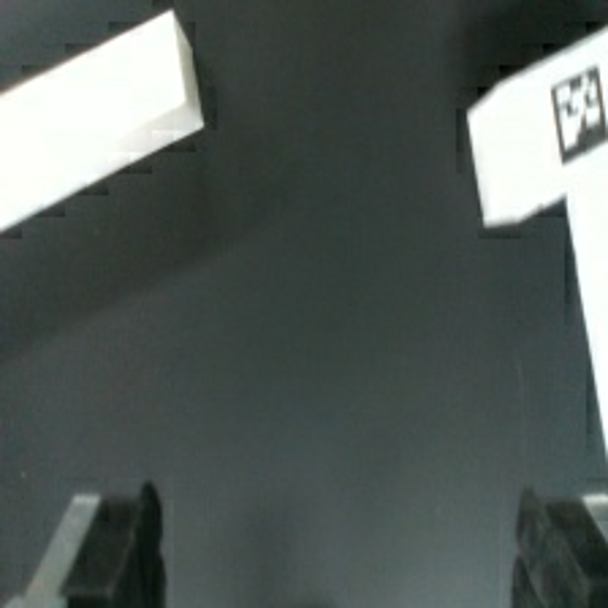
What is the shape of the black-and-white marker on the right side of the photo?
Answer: The marker is square.
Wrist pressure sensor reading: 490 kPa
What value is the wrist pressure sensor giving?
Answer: The wrist pressure sensor reads 490 kPa.
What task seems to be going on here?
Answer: Possibly moving or arranging white blocks
From where this photo was taken, how far away is the white tagged block at <544, 137> (centimeters)? Number only.
Answer: 16.8
How far is point <294, 185> from the white tagged block at <544, 137> (centimeters)? Number only.
Answer: 10.3
Tell me the distance between the camera and point <316, 549>. (Unit: centimeters) Number only.
Answer: 20.2
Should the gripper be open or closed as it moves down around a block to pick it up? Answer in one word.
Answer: Open
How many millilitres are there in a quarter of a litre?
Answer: There are 250 millilitres in a quarter of a litre.
